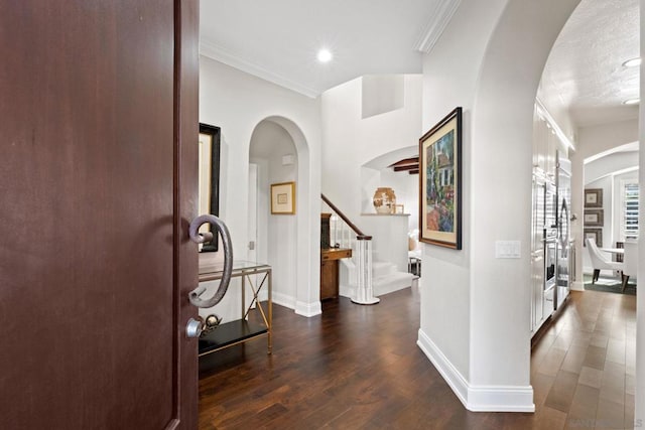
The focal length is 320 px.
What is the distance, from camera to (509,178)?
2.08m

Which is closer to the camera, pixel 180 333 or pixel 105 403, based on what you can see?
pixel 105 403

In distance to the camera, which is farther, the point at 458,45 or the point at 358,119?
the point at 358,119

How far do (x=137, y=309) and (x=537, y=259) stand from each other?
3.70 m

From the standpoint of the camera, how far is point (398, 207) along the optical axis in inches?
302

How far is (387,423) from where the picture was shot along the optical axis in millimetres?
1899

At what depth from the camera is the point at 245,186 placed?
3236 millimetres

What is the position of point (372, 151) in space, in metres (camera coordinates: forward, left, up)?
(5.48, -0.86, 1.10)

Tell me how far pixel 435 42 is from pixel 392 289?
12.0ft

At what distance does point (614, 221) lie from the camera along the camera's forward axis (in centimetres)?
744

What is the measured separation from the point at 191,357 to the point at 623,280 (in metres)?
7.82

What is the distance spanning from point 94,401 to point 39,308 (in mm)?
185

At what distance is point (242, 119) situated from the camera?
321cm

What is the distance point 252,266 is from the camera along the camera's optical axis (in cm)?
289

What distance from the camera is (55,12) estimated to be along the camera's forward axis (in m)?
0.41

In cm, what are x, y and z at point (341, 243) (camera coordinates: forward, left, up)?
(507, -30, -45)

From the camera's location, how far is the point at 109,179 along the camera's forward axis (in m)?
0.51

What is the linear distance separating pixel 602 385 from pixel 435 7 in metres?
3.09

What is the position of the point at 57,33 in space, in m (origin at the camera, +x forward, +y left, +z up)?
(0.41, 0.35, 0.24)

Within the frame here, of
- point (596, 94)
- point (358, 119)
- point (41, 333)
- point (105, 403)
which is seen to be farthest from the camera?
point (358, 119)

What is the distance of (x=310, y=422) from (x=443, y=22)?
9.81 ft

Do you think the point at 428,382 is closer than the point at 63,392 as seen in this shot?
No

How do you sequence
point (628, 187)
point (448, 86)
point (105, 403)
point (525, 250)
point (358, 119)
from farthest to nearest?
1. point (628, 187)
2. point (358, 119)
3. point (448, 86)
4. point (525, 250)
5. point (105, 403)
